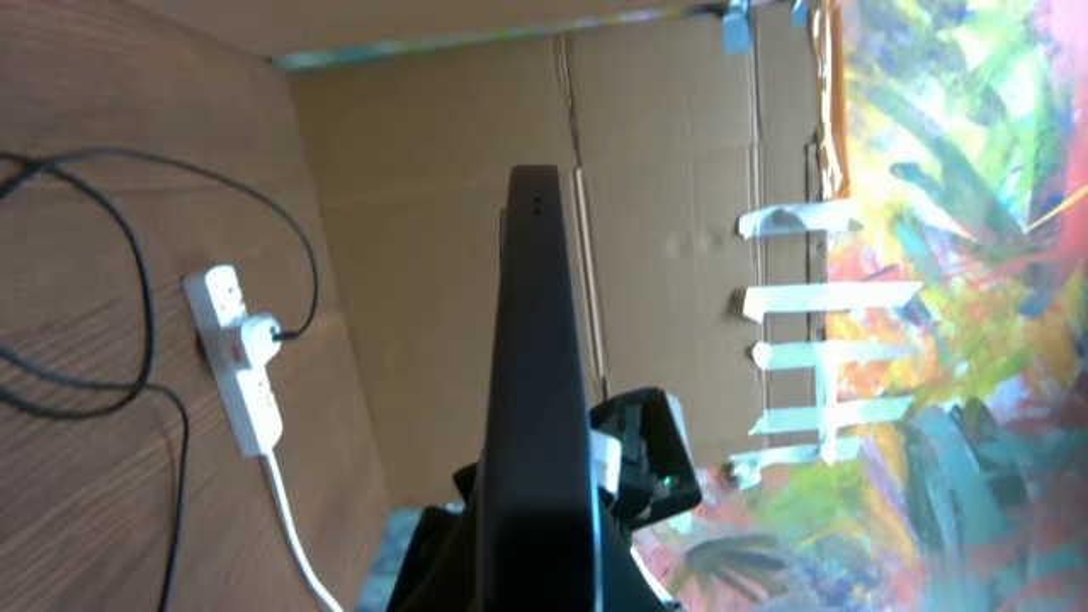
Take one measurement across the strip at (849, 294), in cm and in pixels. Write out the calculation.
Actual span ≈ 33.1 cm
Edge pixels: (742, 305), (920, 288)
Span in the image = √((920 - 742)² + (305 - 288)²) = 179 px
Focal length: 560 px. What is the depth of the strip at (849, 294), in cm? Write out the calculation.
Depth = focal length · actual span / span in the image = 560 · 33.1 / 179 = 103.6 cm
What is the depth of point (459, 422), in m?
1.031
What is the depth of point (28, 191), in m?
0.385
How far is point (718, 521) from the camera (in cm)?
112.0
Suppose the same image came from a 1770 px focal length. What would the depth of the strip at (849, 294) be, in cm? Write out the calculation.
Depth = focal length · actual span / span in the image = 1770 · 33.1 / 179 = 327.3 cm
